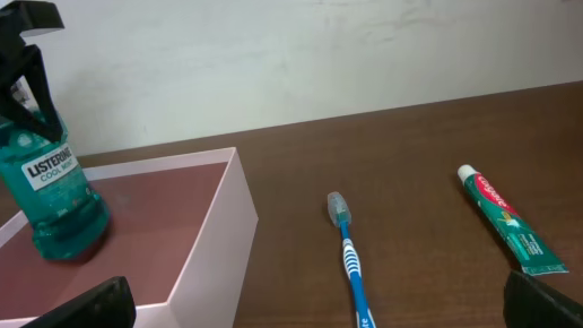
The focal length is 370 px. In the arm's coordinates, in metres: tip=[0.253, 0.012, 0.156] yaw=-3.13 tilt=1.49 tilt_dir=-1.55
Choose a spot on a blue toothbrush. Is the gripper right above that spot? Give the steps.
Blue toothbrush: at (340, 215)
Going straight down, the gripper lands: below the picture
Error right in the picture ≈ 0.005 m
Error up in the picture ≈ 0.227 m
Picture right, in the arm's axes = (cos(yaw), sin(yaw)) = (cos(-3.13), sin(-3.13)) = (-1.000, -0.012)
Picture up, in the arm's axes = (-sin(yaw), cos(yaw)) = (0.012, -1.000)
Move = error right · picture right + error up · picture up = 0.005 · (-1.000, -0.012) + 0.227 · (0.012, -1.000) = (-0.002, -0.227) m
Target = tip + move = (0.253, 0.012) + (-0.002, -0.227) = (0.251, -0.215) m
Distance to move = √((-0.002)² + (-0.227)²) = 0.227 m
Lined up (within 0.02 m)? 0.227 ≥ 0.02, so no
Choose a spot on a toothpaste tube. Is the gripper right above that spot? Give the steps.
Toothpaste tube: at (539, 260)
Going straight down, the gripper lands: below the picture
Error right in the picture ≈ 0.154 m
Error up in the picture ≈ 0.144 m
Picture right, in the arm's axes = (cos(yaw), sin(yaw)) = (cos(-3.13), sin(-3.13)) = (-1.000, -0.012)
Picture up, in the arm's axes = (-sin(yaw), cos(yaw)) = (0.012, -1.000)
Move = error right · picture right + error up · picture up = 0.154 · (-1.000, -0.012) + 0.144 · (0.012, -1.000) = (-0.152, -0.146) m
Target = tip + move = (0.253, 0.012) + (-0.152, -0.146) = (0.101, -0.134) m
Distance to move = √((-0.152)² + (-0.146)²) = 0.211 m
Lined up (within 0.02 m)? 0.211 ≥ 0.02, so no
